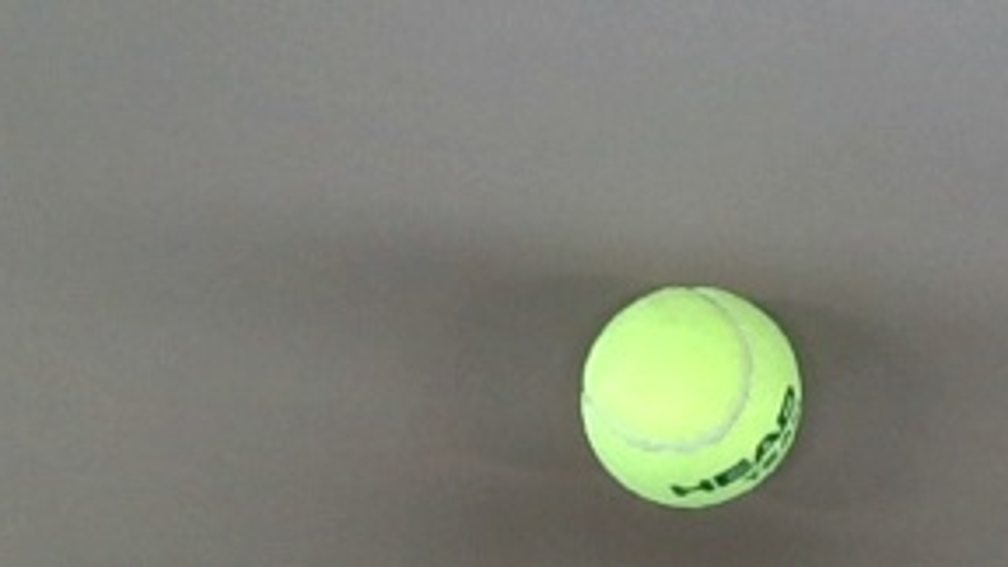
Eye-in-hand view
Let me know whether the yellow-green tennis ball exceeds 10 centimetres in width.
no
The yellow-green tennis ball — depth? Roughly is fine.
The yellow-green tennis ball sits about 39 centimetres away.
